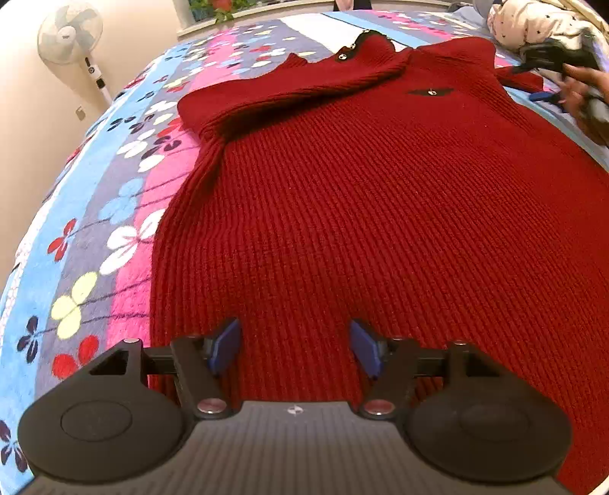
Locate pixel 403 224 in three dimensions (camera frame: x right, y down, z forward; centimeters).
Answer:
(7.3, -2.1, 18.4)

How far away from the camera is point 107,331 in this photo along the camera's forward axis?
176mm

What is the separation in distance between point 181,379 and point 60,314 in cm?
22.6

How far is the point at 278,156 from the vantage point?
25.2 centimetres

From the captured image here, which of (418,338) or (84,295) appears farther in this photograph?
(84,295)

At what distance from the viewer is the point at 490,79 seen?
0.924 feet

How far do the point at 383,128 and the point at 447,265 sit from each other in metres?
0.168

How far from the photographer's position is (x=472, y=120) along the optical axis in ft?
0.842

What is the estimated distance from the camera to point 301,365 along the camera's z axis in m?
0.133

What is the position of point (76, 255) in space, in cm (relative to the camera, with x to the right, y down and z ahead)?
(-23.4, 0.2, 23.5)

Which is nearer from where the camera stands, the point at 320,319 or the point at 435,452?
the point at 435,452

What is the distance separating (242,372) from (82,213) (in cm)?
30.7

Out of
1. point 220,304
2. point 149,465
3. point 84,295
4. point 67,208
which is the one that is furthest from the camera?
point 67,208

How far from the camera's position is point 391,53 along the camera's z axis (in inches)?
14.09

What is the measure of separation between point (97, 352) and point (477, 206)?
309 millimetres

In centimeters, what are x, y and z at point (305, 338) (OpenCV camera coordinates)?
(0.4, 4.3, 14.2)

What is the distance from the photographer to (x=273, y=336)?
5.69 inches

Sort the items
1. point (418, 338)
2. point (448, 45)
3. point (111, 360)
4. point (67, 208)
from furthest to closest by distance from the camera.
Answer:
1. point (448, 45)
2. point (67, 208)
3. point (418, 338)
4. point (111, 360)

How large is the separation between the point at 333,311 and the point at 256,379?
55mm

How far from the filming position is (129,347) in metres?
0.082

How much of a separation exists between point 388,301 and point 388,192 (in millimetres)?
91

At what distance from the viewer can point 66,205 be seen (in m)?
0.304
